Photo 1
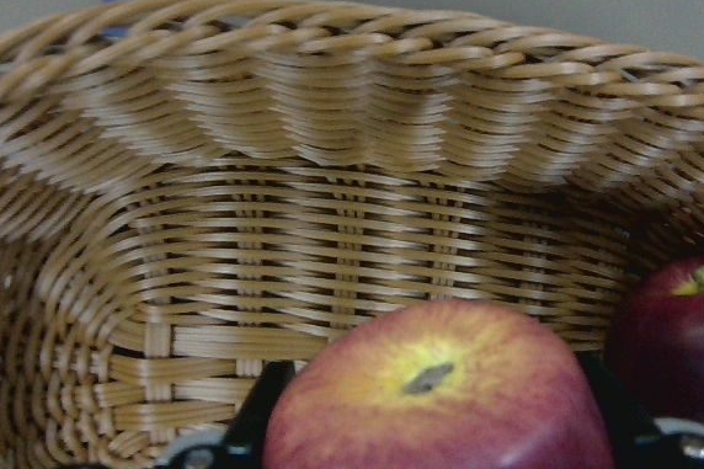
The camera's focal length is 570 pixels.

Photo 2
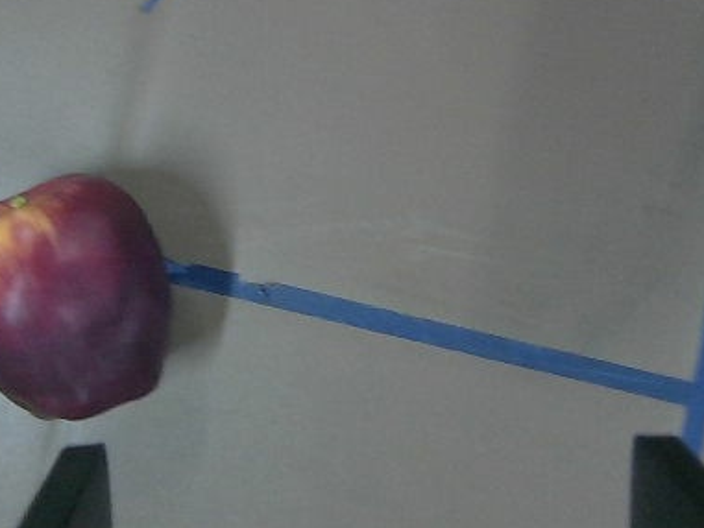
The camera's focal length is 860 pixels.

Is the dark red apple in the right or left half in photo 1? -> right
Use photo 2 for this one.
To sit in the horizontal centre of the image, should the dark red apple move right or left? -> right
